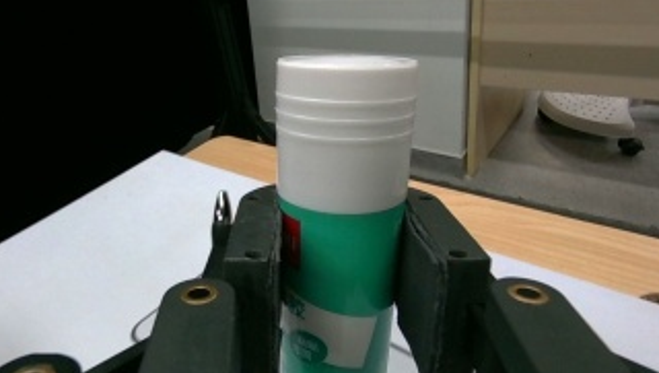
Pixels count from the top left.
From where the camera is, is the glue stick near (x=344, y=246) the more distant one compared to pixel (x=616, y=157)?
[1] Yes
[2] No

2

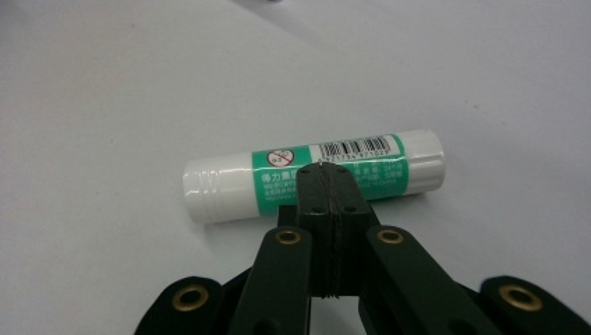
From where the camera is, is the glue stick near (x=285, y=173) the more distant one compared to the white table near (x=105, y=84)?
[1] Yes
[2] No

2

